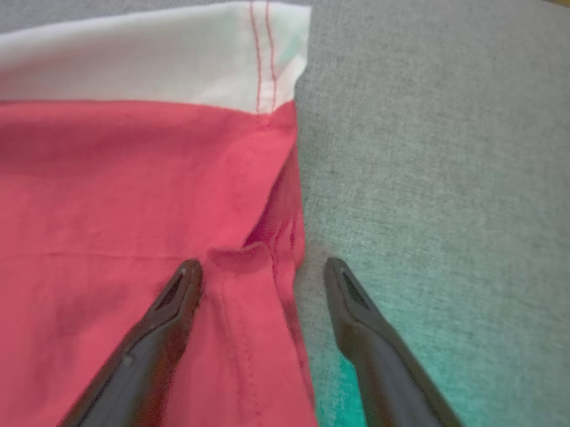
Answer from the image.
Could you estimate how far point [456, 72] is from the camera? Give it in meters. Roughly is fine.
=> 0.12
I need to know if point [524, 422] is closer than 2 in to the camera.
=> no
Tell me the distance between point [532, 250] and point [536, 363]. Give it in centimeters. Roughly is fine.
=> 3
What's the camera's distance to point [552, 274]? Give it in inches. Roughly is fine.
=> 4
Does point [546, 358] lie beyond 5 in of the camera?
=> no
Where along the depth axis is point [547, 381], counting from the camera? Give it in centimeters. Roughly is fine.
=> 9
